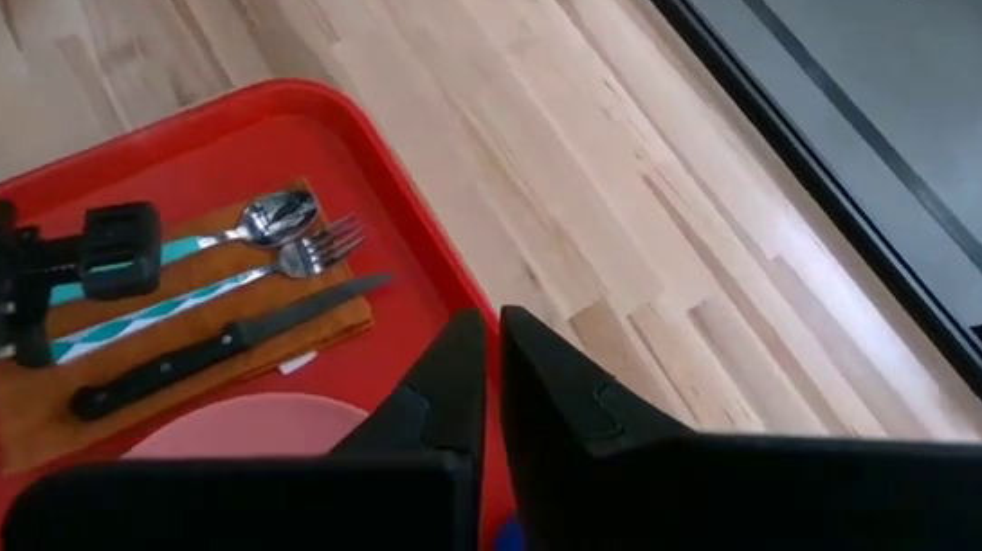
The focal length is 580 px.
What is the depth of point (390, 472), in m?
0.034
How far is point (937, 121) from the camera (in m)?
1.808
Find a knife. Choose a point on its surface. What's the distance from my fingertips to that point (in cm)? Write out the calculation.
Where the fingertips would meet: at (488, 328), depth ≈ 10.9 cm
Knife: at (98, 400), depth ≈ 35.0 cm
Ahead = object depth - fingertip depth = 35.0 - 10.9 = 24.1 cm
Right of the fingertips ≈ -21.3 cm
Down from the fingertips ≈ 8.5 cm
Distance = √(ahead² + right² + down²) = √(24.1² + (-21.3)² + 8.5²) = 33.3 cm
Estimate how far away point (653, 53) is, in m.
0.555
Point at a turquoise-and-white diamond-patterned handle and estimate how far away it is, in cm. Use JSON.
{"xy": [92, 337], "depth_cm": 36.8}
